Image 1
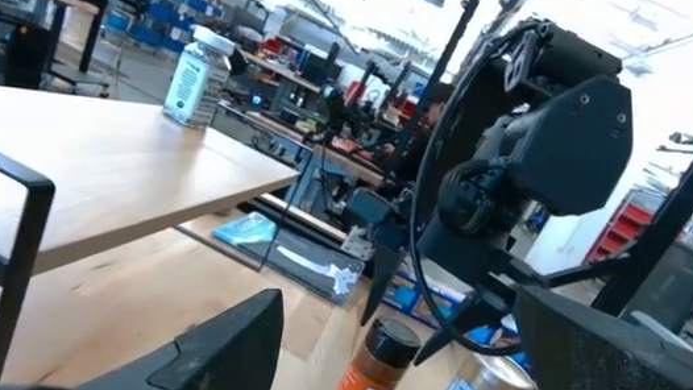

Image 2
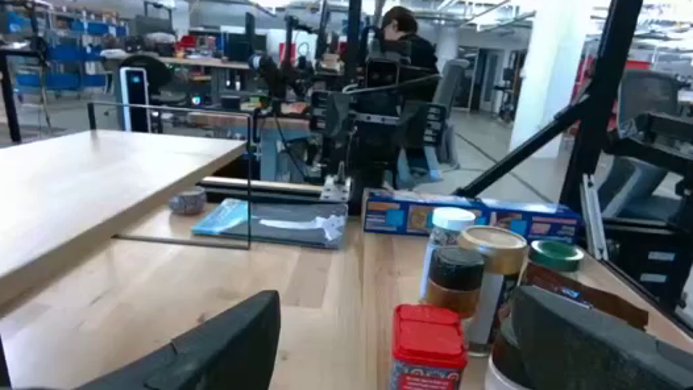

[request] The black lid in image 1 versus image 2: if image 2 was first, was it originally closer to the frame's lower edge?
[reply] No.
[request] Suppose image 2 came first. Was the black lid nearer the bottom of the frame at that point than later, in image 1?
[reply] No.
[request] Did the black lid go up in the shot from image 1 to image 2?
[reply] Yes.
